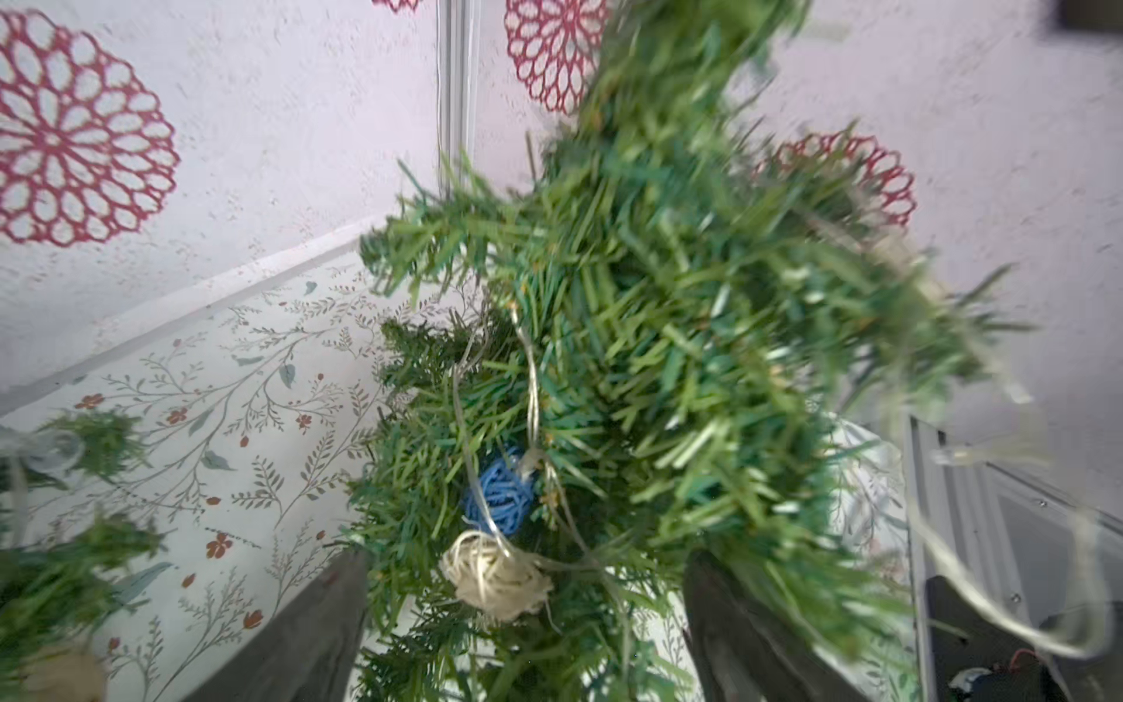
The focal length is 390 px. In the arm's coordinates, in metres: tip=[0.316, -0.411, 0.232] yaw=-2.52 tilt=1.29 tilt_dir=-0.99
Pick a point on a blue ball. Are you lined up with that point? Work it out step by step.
Blue ball: pixel (509, 493)
Where the gripper would land if lowered vertically: (521, 605)
Offset right in the picture ≈ -0.007 m
Offset up in the picture ≈ 0.023 m
Picture right, in the arm's axes = (cos(yaw), sin(yaw)) = (cos(-2.52), sin(-2.52)) = (-0.813, -0.582)
Picture up, in the arm's axes = (-sin(yaw), cos(yaw)) = (0.582, -0.813)
Move = offset right · picture right + offset up · picture up = -0.007 · (-0.813, -0.582) + 0.023 · (0.582, -0.813) = (0.019, -0.015) m
New position = tip + move = (0.316, -0.411) + (0.019, -0.015) = (0.335, -0.426) m
Length of the move = √(0.019² + (-0.015)²) = 0.024 m
Lined up (within 0.02 m)? 0.024 ≥ 0.02, so no
